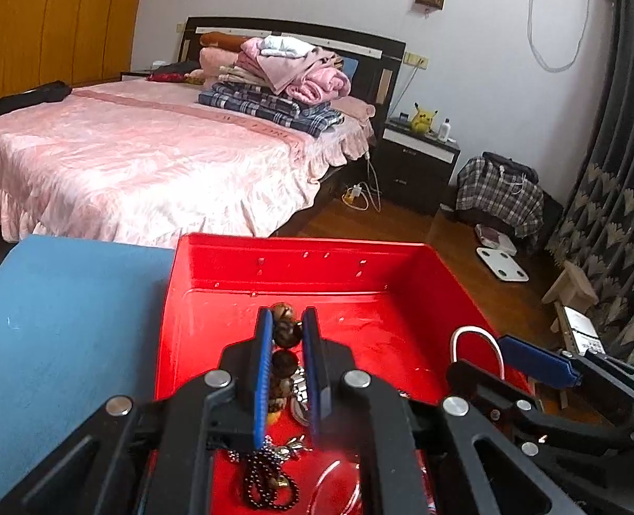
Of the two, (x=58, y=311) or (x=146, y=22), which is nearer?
(x=58, y=311)

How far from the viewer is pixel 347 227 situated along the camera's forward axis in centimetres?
157.9

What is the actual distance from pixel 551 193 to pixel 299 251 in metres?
2.426

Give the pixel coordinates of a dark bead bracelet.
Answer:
(270, 486)

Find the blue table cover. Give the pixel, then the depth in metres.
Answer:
(24, 348), 0.175 metres

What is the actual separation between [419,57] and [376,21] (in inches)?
15.74

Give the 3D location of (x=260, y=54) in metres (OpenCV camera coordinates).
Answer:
(-0.207, -0.801, 1.073)

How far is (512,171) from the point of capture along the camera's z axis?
5.696 ft

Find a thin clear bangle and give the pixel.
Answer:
[337,483]

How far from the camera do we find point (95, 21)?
1.889 m

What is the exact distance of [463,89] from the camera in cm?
181.9

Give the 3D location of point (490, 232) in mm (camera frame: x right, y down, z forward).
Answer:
(1139, -149, 1877)

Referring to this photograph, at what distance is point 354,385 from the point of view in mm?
73

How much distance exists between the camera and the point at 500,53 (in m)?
1.588

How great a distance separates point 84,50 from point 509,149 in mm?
3792

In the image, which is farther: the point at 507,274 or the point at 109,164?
the point at 507,274

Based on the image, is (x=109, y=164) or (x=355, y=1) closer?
(x=109, y=164)

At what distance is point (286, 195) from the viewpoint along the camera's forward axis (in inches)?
40.71

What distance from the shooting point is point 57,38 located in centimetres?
162.3

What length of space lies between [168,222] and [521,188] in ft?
6.616

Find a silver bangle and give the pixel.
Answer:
(475, 348)

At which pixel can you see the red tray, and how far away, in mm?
(300, 259), 296 mm
